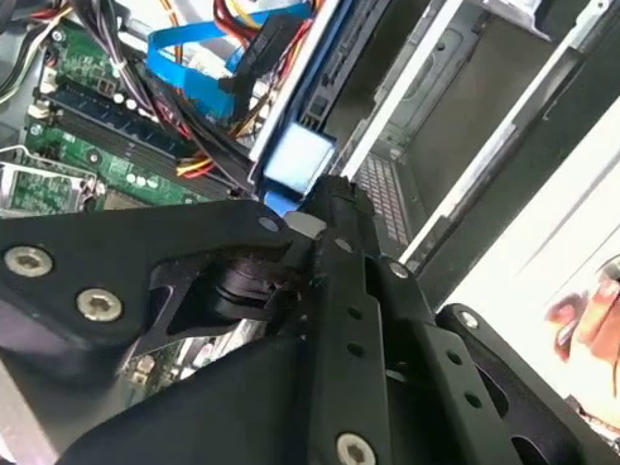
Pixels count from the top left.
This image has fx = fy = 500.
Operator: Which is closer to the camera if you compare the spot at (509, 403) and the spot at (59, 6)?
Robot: spot at (509, 403)
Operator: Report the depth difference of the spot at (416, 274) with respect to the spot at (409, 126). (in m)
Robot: -0.140
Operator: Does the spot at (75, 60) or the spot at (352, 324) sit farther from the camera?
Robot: spot at (75, 60)
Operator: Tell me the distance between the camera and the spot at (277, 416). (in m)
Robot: 0.071
